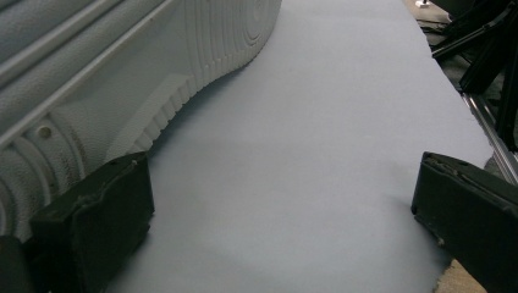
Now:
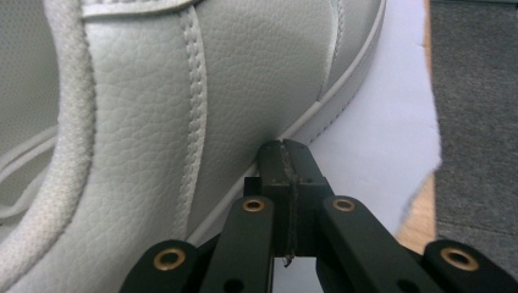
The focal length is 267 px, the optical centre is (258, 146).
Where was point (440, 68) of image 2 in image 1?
hidden
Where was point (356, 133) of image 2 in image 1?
[389, 127]
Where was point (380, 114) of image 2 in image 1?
[410, 110]
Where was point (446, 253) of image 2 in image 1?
on the gripper
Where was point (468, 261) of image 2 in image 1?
on the gripper
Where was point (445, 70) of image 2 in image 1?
hidden
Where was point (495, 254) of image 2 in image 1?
out of view
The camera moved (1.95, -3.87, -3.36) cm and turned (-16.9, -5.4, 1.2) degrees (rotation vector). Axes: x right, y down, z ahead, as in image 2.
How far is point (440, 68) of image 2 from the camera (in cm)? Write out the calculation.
Same point in image 1: hidden, so can't triangulate
Estimated depth ≈ 94.1 cm
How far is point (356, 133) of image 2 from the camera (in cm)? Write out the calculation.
Same point in image 1: (389, 127)
Lens distortion: small
Corrected for the turn = (389, 127) rotated by (16.9, 5.4, -1.2) degrees = (432, 37)
Parallax in y = 37 - 133 = -96 px
Pixels from centre = 37 - 146 = -109 px
Depth = (focal length · move down - pixels from centre · move ahead) / parallax = (267 · (-3.87) - (-109) · (-3.36)) / (-96) = (-1033.29 - 366.24) / (-96) = -1399.53 / (-96) = 14.6 cm
